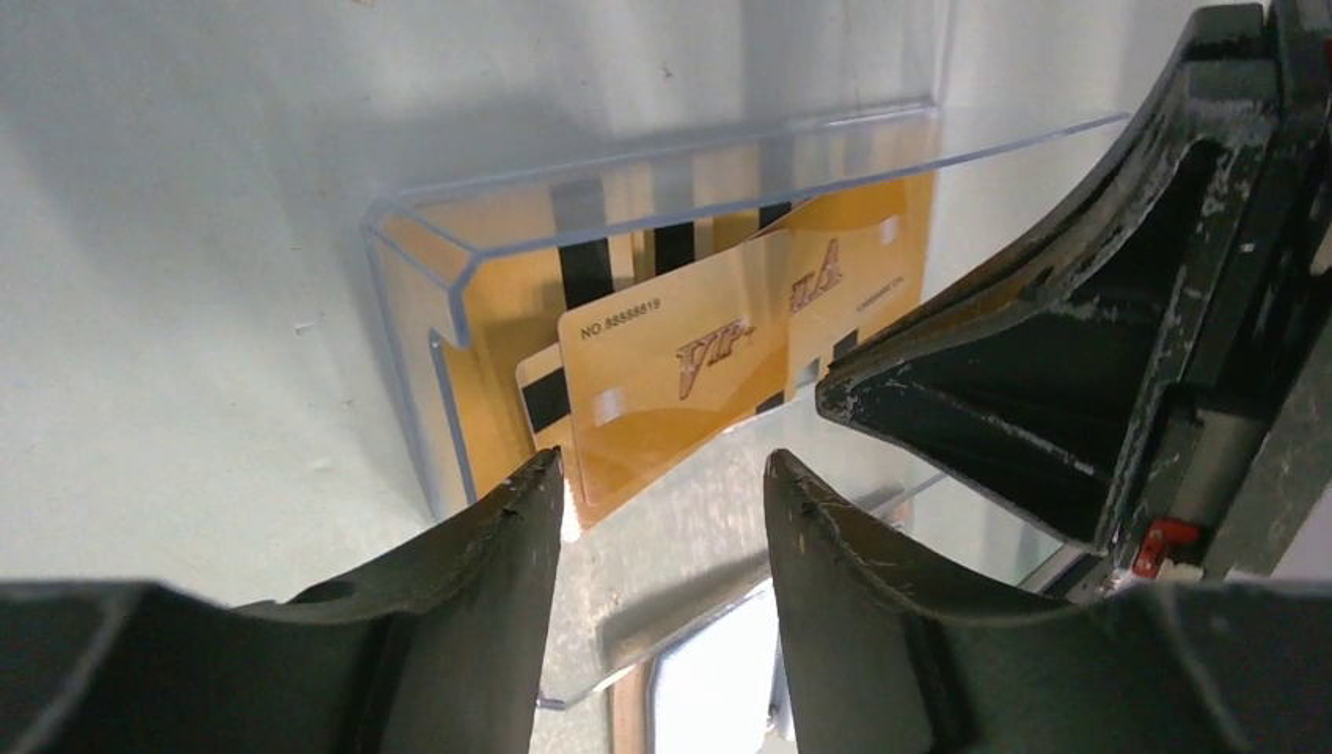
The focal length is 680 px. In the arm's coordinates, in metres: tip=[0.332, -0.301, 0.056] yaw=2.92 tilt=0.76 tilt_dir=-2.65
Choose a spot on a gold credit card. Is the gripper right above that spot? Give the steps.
Gold credit card: at (673, 346)
Spot straight below the gripper: (603, 421)
Gap right in the image ~ 0.022 m
Gap up in the image ~ 0.014 m
Image right, in the arm's axes = (cos(yaw), sin(yaw)) = (cos(2.92), sin(2.92)) = (-0.976, 0.220)
Image up, in the arm's axes = (-sin(yaw), cos(yaw)) = (-0.220, -0.976)
Move = gap right * image right + gap up * image up = 0.022 * (-0.976, 0.220) + 0.014 * (-0.220, -0.976) = (-0.025, -0.009) m
New position = tip + move = (0.332, -0.301) + (-0.025, -0.009) = (0.307, -0.310) m
Length of the move = sqrt((-0.025)**2 + (-0.009)**2) = 0.027 m
Lined up (within 0.02 m)? 0.027 >= 0.02, so no
